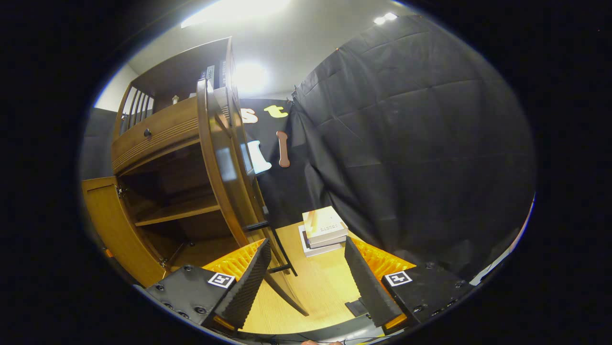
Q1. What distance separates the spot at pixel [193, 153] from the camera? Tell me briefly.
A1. 560 millimeters.

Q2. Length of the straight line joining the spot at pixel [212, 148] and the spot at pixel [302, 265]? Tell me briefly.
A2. Somewhere around 630 millimeters.

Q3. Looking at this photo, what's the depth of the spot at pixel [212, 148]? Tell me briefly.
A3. The spot at pixel [212, 148] sits about 116 millimeters away.

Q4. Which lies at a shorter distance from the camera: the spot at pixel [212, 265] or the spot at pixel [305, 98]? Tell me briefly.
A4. Looks like the spot at pixel [212, 265].

